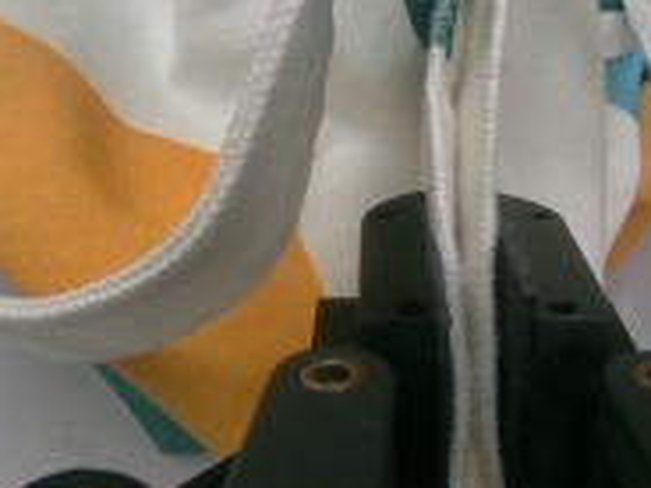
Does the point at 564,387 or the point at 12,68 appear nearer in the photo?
the point at 564,387

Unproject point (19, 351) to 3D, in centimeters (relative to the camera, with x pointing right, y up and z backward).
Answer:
(-7.4, -2.7, -19.4)

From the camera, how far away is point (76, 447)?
0.19 meters

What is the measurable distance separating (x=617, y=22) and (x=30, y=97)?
113mm

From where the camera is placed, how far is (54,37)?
0.450ft

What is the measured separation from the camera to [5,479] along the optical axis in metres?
0.18

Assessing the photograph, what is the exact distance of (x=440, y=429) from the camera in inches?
3.36

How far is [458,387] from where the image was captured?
88 millimetres

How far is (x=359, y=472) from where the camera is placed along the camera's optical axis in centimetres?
6.3

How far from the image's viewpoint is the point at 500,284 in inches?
3.67

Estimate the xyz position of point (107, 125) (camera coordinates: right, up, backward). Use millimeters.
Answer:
(-36, 20, -135)

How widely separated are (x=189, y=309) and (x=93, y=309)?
0.01 m

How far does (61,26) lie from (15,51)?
0.035ft

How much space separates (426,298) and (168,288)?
1.27 inches

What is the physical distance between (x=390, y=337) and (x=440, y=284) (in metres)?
0.01

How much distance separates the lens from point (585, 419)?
8.0cm

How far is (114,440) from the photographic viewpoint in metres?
0.19

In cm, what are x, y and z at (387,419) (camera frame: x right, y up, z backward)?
(0.6, -1.6, -7.0)

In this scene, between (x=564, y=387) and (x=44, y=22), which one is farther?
(x=44, y=22)
